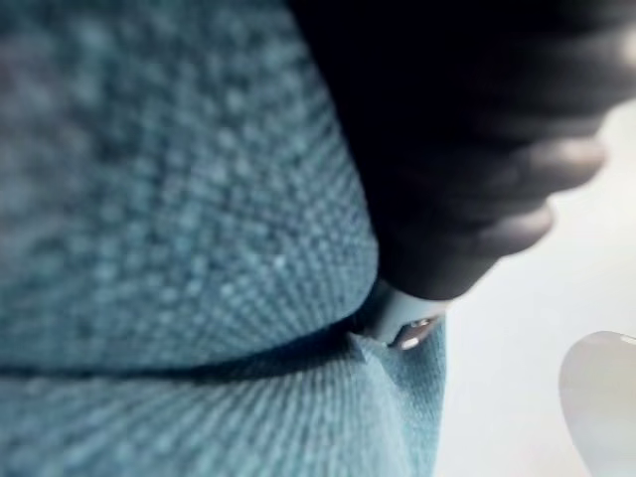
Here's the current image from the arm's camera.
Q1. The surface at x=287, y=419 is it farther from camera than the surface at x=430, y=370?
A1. no

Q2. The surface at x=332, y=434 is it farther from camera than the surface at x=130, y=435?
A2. yes

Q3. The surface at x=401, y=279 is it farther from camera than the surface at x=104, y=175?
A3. yes

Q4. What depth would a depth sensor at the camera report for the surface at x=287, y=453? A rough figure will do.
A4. 6 centimetres

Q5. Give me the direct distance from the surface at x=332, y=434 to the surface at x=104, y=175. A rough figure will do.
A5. 7 centimetres

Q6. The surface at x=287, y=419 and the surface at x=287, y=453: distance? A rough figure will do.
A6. 1 centimetre

